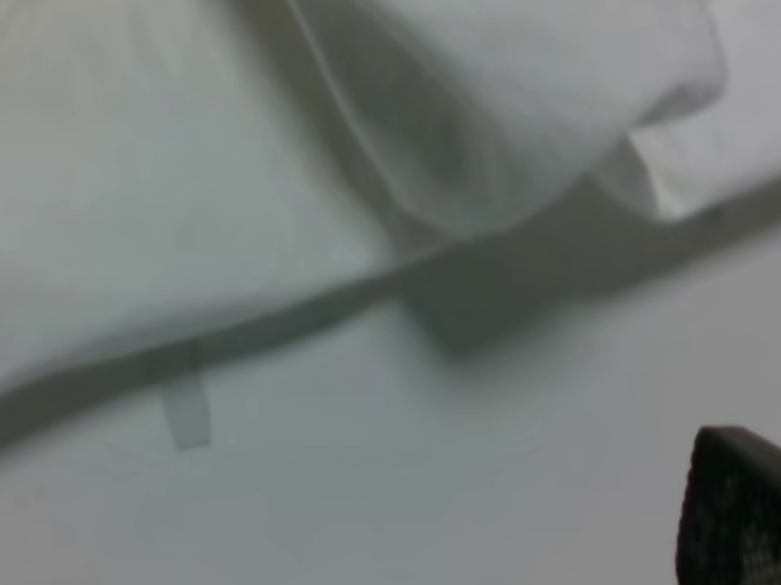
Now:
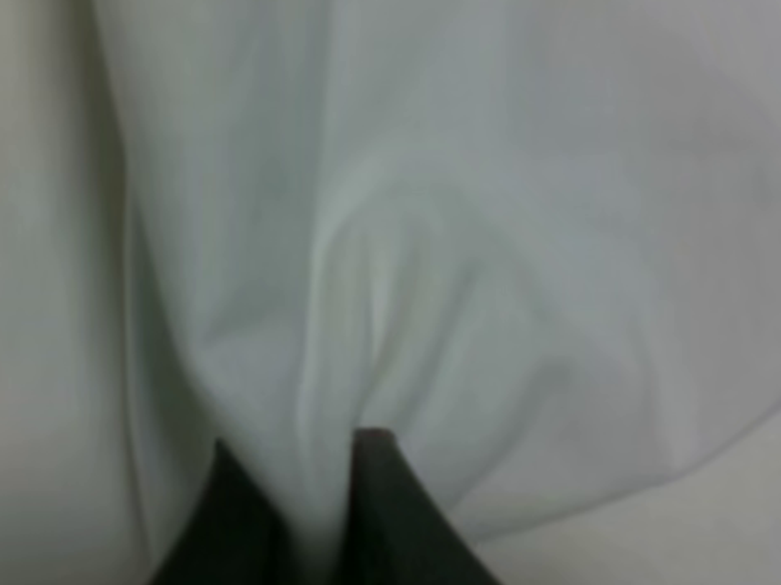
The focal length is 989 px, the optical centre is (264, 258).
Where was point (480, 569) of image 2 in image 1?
on the gripper
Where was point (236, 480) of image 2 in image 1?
on the gripper
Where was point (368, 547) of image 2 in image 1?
on the gripper
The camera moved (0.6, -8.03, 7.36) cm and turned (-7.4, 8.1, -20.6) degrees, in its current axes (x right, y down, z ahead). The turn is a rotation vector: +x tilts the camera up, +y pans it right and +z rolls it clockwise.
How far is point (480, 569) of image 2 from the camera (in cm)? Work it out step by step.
Same point in image 1: it moves with the camera, so can't triangulate
Depth ≈ 8.8 cm
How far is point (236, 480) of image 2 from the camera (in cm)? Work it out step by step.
Same point in image 1: it moves with the camera, so can't triangulate
Depth ≈ 10.3 cm
